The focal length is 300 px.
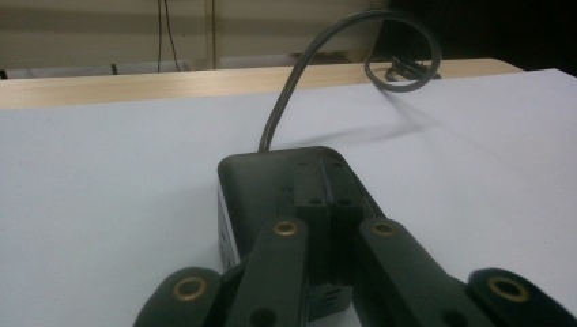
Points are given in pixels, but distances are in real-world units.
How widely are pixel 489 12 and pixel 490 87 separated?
952 mm

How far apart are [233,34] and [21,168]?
1.300 meters

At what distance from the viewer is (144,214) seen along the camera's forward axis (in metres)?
0.172

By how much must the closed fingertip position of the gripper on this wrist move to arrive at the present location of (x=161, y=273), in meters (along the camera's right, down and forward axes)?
(-0.073, 0.047, 0.033)

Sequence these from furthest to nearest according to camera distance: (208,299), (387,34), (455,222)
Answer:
(387,34) > (455,222) > (208,299)

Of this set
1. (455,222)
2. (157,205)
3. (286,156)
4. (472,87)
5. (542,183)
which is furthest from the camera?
(472,87)

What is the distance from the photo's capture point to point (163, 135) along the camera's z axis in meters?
0.229

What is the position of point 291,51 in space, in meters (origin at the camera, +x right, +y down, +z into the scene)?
(0.016, -0.577, 1.512)

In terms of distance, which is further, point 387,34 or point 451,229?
point 387,34

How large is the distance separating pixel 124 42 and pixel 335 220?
4.498 feet

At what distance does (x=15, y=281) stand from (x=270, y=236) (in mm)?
144

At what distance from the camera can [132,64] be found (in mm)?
1236

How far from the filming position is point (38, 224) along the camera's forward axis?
159 mm

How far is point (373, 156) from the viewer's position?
0.244 metres

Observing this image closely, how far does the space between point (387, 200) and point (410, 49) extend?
136.8 centimetres

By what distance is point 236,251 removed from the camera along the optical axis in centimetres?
8.5

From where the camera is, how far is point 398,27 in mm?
1397

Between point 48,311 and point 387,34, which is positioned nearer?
point 48,311

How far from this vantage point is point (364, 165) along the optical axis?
23.3cm

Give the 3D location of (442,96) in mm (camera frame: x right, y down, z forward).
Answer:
(187, -82, 356)

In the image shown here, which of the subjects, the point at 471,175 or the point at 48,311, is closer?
the point at 48,311

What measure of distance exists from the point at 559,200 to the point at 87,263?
32.9cm

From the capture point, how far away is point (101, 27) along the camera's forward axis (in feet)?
3.632

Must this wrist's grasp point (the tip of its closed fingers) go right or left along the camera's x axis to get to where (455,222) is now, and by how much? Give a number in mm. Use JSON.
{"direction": "right", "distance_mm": 104}

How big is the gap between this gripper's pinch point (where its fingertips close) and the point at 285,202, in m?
0.025

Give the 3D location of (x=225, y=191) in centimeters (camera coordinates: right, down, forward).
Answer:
(-2.6, 1.1, 11.9)

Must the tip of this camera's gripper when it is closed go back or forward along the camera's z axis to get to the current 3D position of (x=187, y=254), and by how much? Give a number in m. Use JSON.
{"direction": "forward", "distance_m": 0.043}
